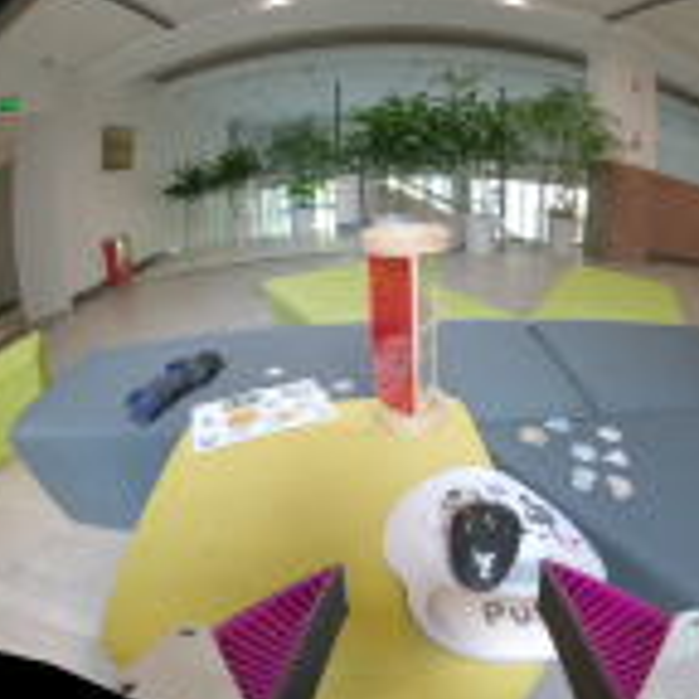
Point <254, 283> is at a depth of 3.60 m.
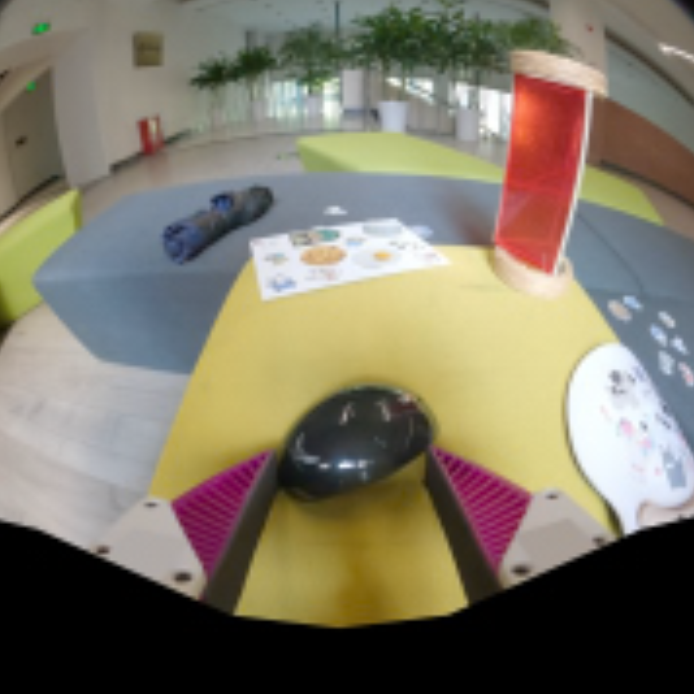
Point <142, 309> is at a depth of 0.58 m.
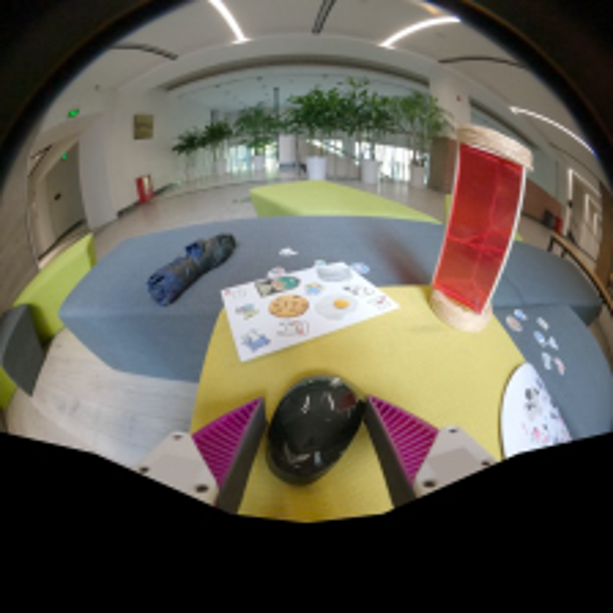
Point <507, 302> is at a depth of 0.39 m.
